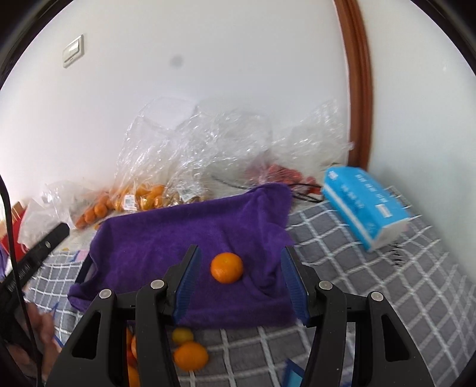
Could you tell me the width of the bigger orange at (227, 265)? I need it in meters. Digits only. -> 0.040
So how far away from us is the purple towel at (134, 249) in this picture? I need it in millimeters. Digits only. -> 282
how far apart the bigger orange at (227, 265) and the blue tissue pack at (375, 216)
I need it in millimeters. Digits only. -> 204
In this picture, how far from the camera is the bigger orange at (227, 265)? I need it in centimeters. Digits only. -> 20.9
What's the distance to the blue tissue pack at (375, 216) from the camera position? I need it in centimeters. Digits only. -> 19.6
